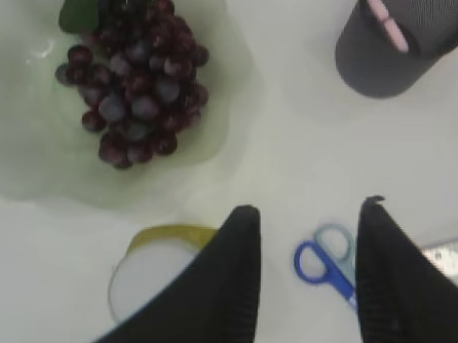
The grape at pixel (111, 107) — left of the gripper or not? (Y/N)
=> Y
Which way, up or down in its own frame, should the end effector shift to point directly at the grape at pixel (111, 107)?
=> down
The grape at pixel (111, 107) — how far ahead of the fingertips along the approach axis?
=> 22.1 cm
